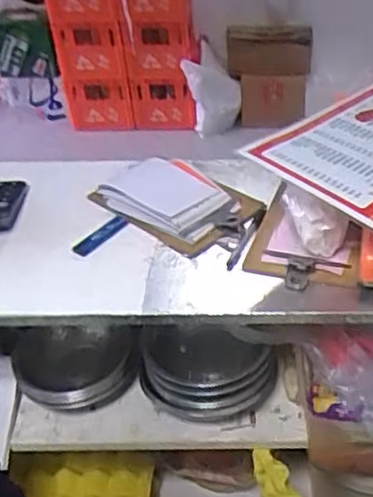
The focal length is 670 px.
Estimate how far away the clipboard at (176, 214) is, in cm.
94.3
